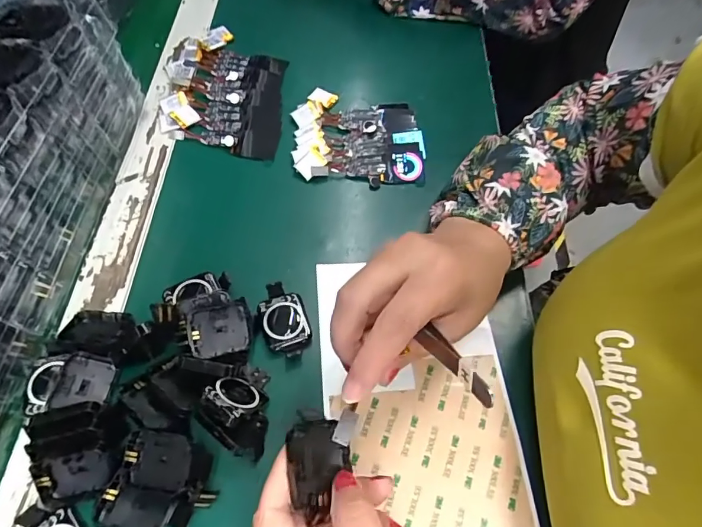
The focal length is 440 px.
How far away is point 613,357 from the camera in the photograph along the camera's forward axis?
0.23m

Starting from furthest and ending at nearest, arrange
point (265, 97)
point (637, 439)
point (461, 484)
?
point (265, 97) → point (461, 484) → point (637, 439)

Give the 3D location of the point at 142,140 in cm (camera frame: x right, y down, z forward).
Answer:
(-18.9, -11.2, 40.2)

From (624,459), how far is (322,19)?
521mm

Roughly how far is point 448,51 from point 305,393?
1.447 feet

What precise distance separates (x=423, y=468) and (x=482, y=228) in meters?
0.16

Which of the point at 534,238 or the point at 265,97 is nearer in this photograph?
the point at 534,238

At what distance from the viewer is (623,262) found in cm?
25.2

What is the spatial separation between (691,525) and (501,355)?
155mm

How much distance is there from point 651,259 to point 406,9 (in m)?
0.40

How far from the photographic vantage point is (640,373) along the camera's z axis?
0.22 meters

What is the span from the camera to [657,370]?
0.21 meters

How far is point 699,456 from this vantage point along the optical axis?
0.614ft

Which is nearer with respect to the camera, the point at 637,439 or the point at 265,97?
the point at 637,439

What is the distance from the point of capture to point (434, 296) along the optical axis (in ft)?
0.70

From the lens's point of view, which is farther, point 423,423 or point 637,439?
point 423,423

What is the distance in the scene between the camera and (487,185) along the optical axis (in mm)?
298

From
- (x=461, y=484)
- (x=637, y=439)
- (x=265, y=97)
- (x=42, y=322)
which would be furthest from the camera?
(x=265, y=97)

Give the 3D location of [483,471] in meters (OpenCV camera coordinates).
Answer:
(0.083, 0.130, 0.278)

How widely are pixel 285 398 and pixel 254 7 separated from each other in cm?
46.0

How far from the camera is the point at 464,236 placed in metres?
0.27

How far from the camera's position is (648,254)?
0.24m

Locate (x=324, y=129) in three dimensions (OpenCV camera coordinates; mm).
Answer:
(-24, -125, 411)
